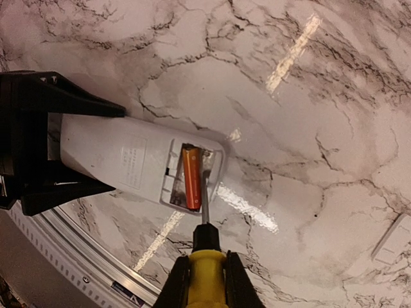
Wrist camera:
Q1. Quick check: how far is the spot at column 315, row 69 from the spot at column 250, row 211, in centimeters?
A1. About 10.7 cm

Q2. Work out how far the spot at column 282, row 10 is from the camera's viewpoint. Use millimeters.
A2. About 117 mm

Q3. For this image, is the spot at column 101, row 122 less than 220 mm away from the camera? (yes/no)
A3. Yes

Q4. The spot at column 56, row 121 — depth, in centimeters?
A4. About 18.1 cm

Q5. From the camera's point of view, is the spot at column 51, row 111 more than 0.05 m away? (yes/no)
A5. Yes

